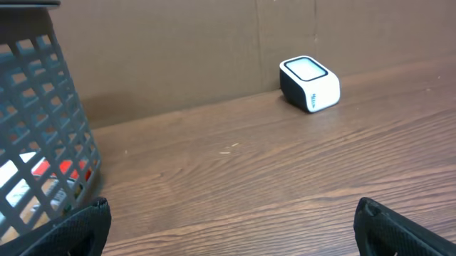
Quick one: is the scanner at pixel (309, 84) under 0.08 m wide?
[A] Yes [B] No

B

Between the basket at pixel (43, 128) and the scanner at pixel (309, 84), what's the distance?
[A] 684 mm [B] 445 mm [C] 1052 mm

B

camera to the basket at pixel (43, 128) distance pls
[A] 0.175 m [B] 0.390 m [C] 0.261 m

C

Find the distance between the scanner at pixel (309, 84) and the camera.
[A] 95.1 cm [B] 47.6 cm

B

